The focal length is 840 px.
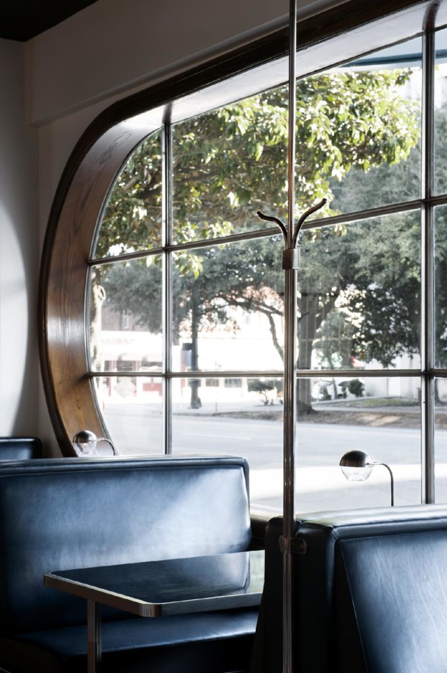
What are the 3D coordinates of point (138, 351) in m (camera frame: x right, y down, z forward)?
(-0.59, 0.11, 5.86)

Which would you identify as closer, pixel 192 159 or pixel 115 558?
pixel 115 558

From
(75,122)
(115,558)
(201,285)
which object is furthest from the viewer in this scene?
(201,285)

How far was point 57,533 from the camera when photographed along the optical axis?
3250mm

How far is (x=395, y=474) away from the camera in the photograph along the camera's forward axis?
6.78m

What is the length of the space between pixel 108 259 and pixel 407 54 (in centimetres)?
224

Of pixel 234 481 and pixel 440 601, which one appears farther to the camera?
pixel 234 481

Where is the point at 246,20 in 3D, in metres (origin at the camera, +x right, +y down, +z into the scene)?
(0.11, -1.46, 3.86)

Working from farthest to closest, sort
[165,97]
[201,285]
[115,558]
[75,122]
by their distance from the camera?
1. [201,285]
2. [75,122]
3. [165,97]
4. [115,558]

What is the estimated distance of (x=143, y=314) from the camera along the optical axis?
6125 millimetres

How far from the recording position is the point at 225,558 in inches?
114

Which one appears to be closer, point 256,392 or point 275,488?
point 256,392

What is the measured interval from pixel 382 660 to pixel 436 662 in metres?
0.17

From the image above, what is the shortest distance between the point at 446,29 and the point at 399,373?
4.53 feet

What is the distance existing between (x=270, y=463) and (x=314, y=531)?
4784mm

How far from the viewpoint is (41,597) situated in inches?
124

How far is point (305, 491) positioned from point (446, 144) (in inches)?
128

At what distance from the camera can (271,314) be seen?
6.26m

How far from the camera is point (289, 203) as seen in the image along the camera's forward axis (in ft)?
5.76

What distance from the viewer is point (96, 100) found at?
504 centimetres

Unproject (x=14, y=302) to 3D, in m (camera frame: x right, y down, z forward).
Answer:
(-1.37, -0.22, 5.49)

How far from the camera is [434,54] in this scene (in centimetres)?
326

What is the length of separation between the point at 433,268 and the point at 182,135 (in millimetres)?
3190
